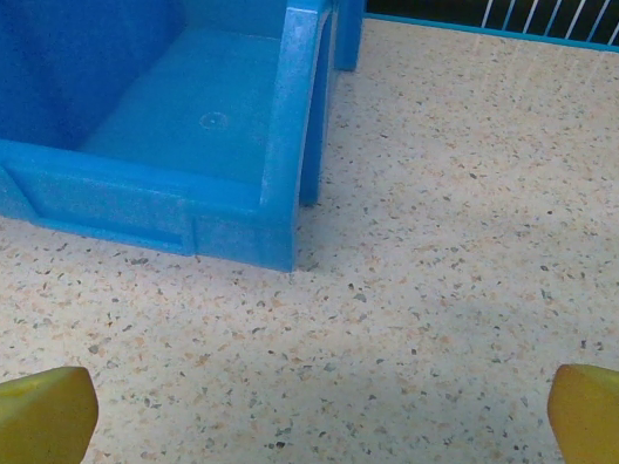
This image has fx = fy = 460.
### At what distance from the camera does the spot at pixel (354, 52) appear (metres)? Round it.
0.31 metres

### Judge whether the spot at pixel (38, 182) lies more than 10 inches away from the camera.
No

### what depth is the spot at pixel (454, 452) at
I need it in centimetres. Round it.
16 centimetres

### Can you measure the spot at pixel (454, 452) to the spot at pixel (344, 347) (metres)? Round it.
0.05 metres

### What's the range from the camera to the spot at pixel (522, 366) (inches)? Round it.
7 inches

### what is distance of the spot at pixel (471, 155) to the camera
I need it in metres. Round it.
0.27 metres

